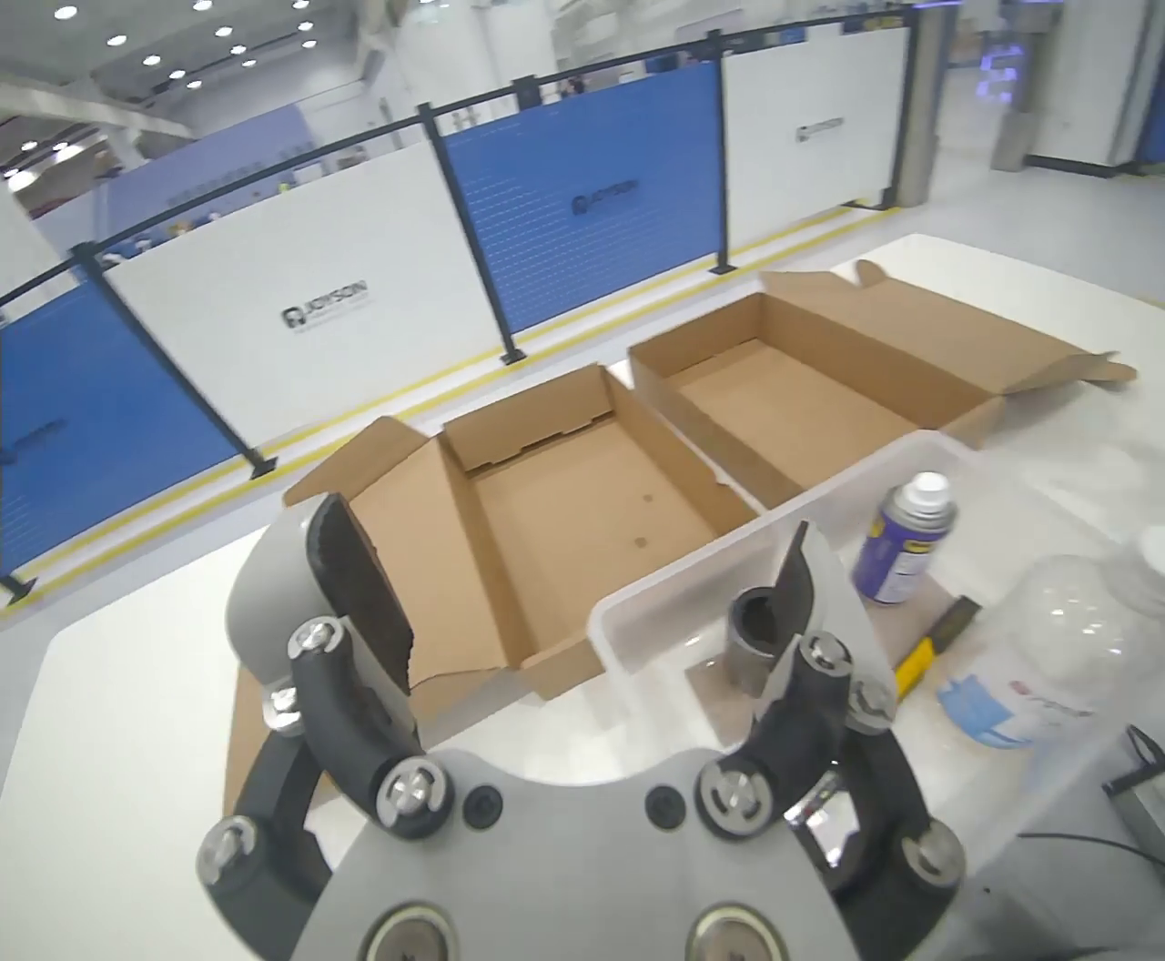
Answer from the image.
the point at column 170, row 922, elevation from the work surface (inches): 0.0
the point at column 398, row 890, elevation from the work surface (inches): 10.8
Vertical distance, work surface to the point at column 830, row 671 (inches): 9.9
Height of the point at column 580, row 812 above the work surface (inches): 10.6
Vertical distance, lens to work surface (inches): 13.3
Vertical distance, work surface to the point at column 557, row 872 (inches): 10.7
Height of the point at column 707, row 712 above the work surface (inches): 0.0
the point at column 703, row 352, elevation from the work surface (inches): 0.7
